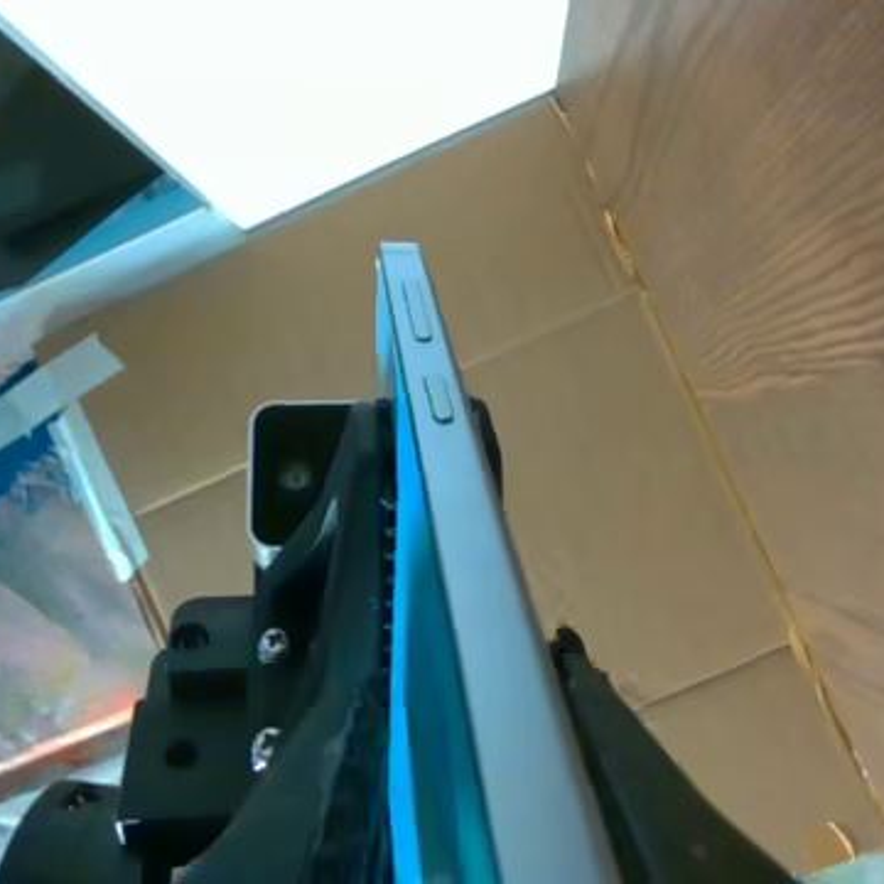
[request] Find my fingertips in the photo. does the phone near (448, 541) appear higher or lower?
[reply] higher
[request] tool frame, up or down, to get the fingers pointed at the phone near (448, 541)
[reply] up
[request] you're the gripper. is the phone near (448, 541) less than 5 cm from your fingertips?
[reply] yes
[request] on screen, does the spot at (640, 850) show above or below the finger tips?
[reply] below
